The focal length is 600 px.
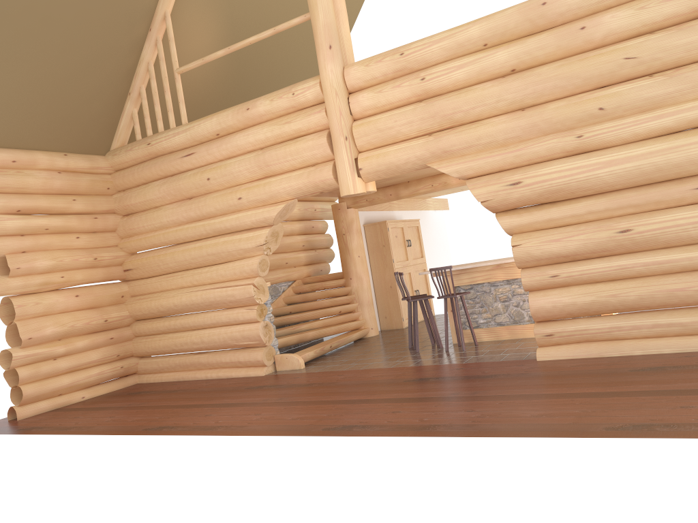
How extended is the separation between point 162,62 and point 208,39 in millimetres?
1547

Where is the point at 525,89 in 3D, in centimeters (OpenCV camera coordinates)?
(220, -215, 755)

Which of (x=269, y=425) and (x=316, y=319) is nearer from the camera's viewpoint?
(x=269, y=425)

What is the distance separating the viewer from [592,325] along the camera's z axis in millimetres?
7365

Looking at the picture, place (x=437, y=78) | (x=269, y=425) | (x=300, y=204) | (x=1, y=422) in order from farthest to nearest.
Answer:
1. (x=300, y=204)
2. (x=1, y=422)
3. (x=437, y=78)
4. (x=269, y=425)

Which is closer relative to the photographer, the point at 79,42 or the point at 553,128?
the point at 553,128

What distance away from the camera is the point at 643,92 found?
6.88 m

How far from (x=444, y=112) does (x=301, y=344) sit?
6.78 m

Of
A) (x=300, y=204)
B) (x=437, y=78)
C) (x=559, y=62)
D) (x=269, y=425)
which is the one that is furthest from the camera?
(x=300, y=204)

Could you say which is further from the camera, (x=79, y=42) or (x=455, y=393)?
(x=79, y=42)

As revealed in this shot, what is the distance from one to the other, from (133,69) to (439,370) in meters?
7.76

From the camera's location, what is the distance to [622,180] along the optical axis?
7072mm

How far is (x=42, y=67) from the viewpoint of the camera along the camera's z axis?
9.69m

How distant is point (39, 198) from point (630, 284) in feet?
30.2

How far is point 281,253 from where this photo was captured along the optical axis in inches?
509

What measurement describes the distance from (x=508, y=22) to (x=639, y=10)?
4.93 ft

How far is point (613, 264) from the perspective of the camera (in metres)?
7.19

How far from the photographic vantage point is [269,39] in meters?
13.4

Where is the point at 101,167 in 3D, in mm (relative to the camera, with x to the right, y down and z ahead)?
(-4667, -1765, 11385)

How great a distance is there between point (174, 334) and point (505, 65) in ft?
23.8

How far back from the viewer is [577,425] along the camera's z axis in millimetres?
4902

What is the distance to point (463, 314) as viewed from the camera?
1002 cm

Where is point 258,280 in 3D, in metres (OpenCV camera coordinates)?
(-1.52, 0.32, 10.10)
